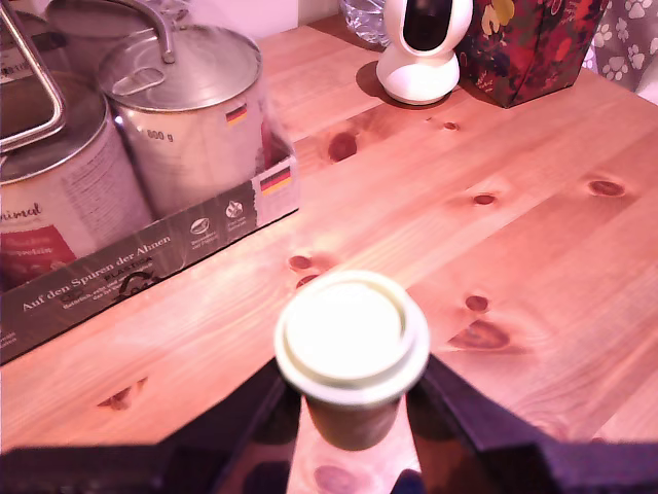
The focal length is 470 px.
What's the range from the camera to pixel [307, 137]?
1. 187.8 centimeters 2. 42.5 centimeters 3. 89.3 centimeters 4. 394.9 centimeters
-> 2
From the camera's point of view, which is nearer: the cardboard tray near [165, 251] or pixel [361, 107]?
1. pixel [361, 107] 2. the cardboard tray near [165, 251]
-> 2
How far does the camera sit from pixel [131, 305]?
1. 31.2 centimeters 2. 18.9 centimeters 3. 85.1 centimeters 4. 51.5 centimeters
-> 1
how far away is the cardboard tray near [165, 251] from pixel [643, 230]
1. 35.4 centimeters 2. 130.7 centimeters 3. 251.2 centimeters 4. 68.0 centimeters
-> 1
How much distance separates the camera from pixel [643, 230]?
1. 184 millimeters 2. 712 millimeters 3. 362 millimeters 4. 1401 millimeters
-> 3
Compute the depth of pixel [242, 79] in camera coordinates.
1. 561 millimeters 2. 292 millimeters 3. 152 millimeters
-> 2
